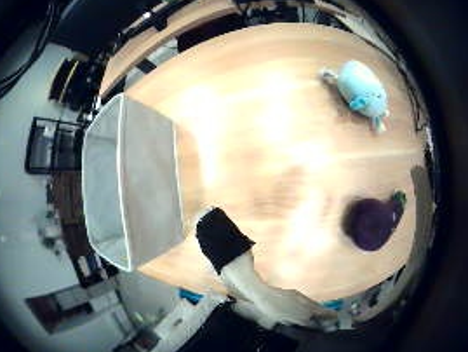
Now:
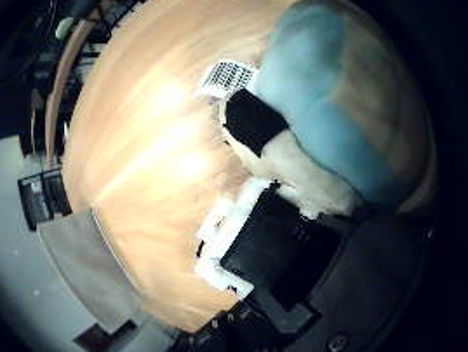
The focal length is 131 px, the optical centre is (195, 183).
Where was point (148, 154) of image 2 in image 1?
[285, 84]
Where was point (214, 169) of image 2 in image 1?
[319, 98]
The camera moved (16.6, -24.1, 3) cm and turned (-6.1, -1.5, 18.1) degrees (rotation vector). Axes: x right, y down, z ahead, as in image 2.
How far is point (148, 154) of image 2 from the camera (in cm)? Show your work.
In image 1: (285, 84)
Lens distortion: too large to triangulate
Depth by eye ≈ 13.4 cm
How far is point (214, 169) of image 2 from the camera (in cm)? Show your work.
In image 1: (319, 98)
Lens distortion: too large to triangulate
Depth by eye ≈ 10.3 cm
